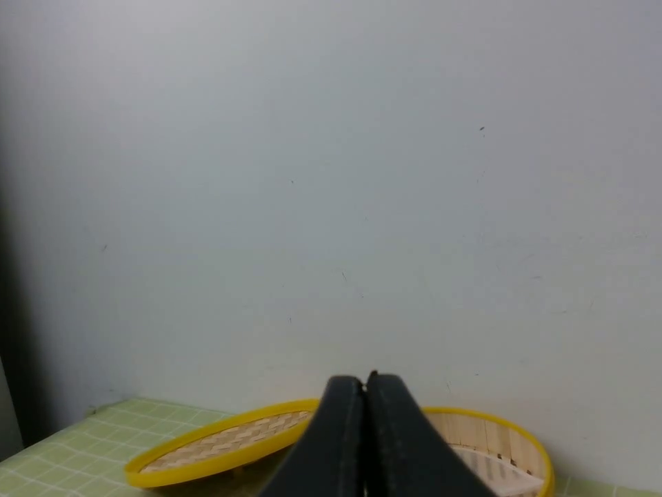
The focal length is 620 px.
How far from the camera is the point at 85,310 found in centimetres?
116.5

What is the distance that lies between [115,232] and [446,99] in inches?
24.71

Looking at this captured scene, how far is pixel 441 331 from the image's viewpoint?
2.465 feet

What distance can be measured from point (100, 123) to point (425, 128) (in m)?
0.567

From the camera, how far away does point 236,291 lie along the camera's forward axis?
93.2 cm

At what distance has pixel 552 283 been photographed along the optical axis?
2.171 ft

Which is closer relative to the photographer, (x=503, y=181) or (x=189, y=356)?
(x=503, y=181)

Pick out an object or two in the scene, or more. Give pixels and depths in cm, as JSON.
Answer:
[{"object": "basket", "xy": [503, 442], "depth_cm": 70.9}]

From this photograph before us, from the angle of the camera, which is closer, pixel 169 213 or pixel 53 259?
pixel 169 213

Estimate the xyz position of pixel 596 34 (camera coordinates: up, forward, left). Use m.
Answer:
(0.200, 0.586, -0.248)

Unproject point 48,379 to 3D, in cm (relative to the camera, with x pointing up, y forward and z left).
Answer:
(-27.4, 132.1, 59.0)

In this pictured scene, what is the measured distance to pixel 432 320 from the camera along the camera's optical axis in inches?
29.69

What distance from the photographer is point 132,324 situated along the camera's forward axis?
109.5cm

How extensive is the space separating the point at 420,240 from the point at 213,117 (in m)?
0.348

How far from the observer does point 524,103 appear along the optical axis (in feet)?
2.087

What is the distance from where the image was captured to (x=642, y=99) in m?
0.576

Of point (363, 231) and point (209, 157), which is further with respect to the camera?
point (209, 157)

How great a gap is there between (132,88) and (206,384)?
1.568 ft
